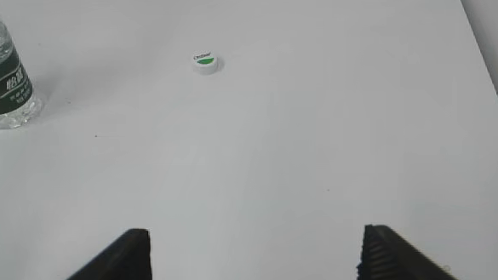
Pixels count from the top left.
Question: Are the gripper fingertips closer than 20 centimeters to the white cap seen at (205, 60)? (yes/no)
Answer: no

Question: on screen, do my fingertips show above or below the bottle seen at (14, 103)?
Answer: below

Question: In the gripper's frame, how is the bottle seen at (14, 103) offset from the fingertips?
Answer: left 22.7 centimeters, then down 3.4 centimeters, then forward 29.9 centimeters

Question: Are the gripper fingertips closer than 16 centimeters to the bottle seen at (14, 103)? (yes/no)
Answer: no

